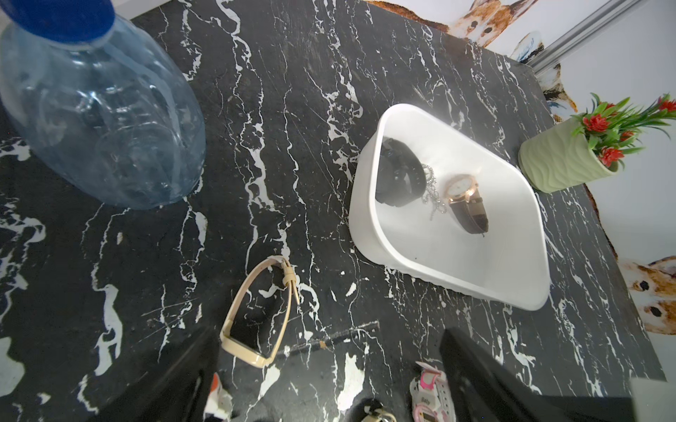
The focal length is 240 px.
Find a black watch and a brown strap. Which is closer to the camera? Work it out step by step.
Black watch: at (399, 178), depth ≈ 23.6 cm
Brown strap: at (465, 197), depth ≈ 29.8 cm
Depths: 23.6 < 29.8
Closer: black watch
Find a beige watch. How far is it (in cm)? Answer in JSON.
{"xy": [256, 314], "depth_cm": 19.5}
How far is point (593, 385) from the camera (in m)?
0.342
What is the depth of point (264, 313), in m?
0.197
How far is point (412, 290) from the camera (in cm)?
26.4
